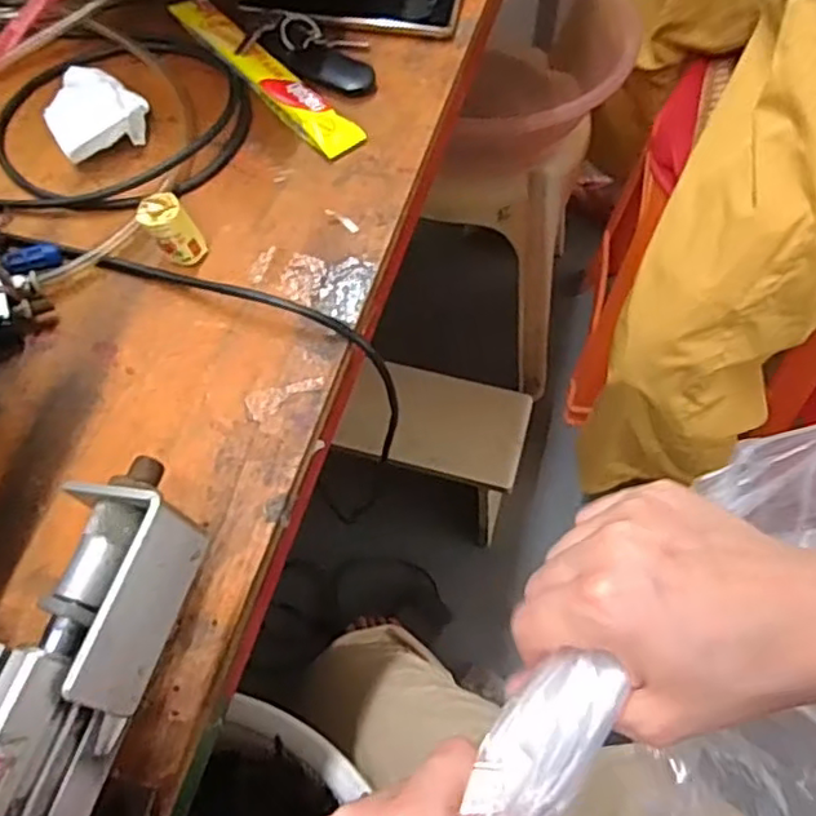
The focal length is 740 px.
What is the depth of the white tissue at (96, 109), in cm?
49.4
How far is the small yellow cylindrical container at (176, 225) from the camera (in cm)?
43.4
